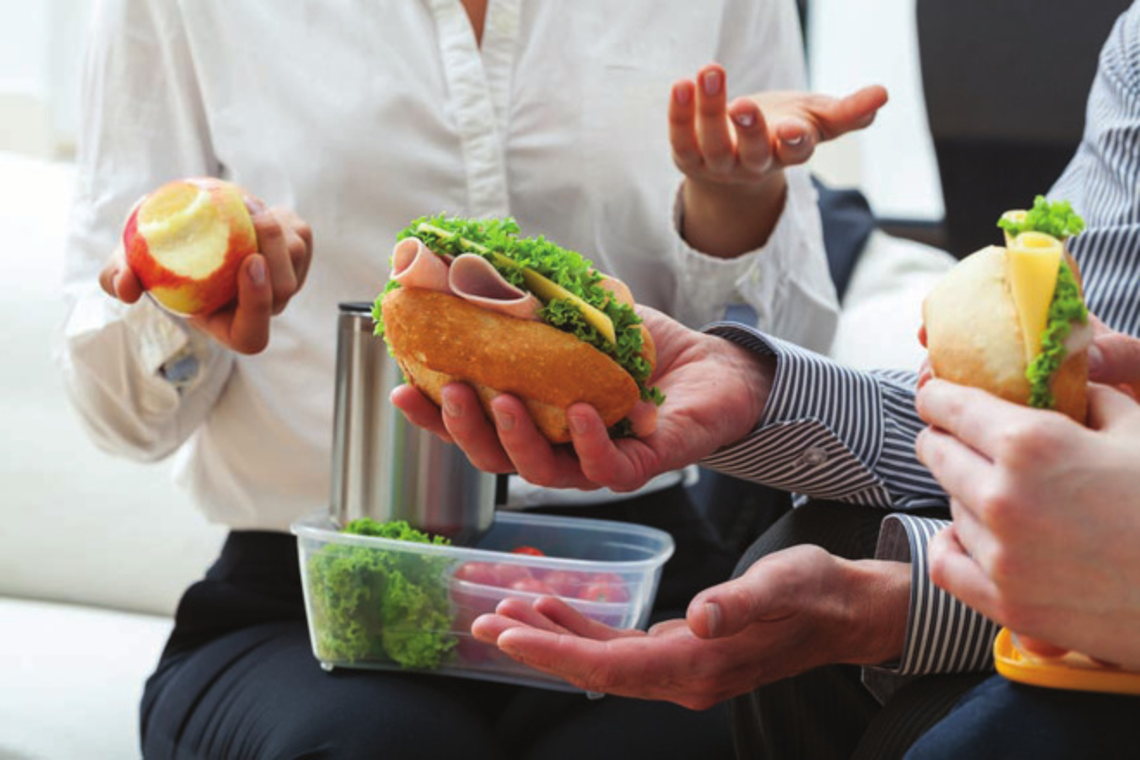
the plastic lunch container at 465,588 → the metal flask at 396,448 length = 9.2 centimetres
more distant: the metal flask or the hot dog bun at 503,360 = The metal flask
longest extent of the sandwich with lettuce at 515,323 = 14.1 centimetres
